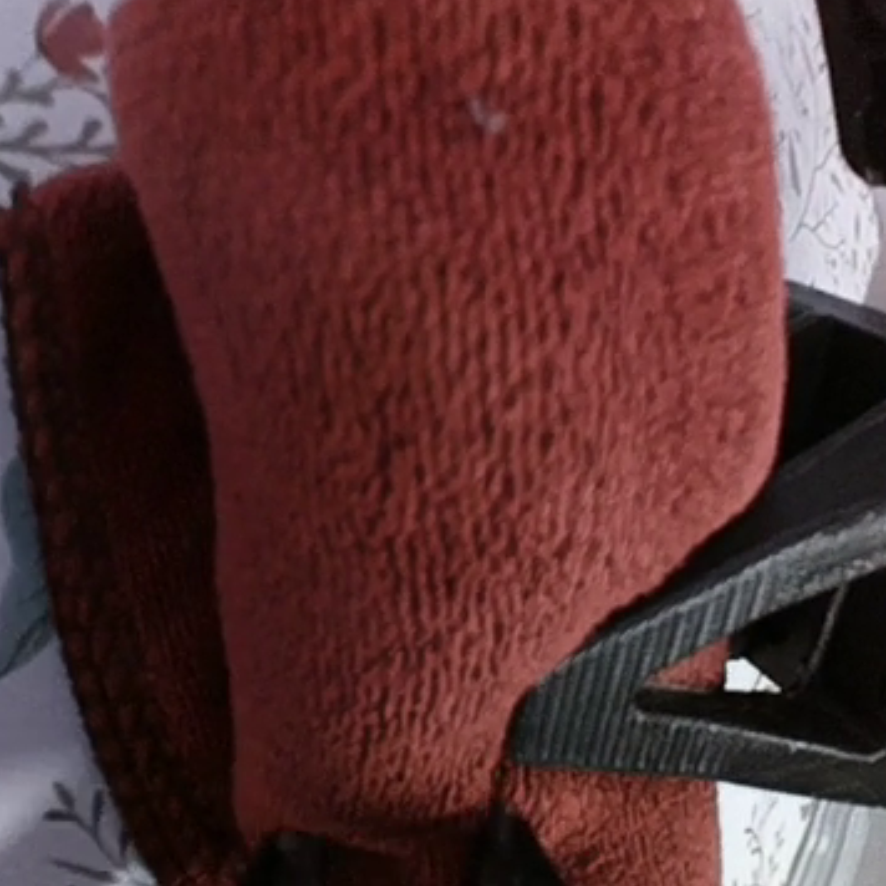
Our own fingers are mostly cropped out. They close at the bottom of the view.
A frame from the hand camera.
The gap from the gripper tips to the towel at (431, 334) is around 6.6 cm.
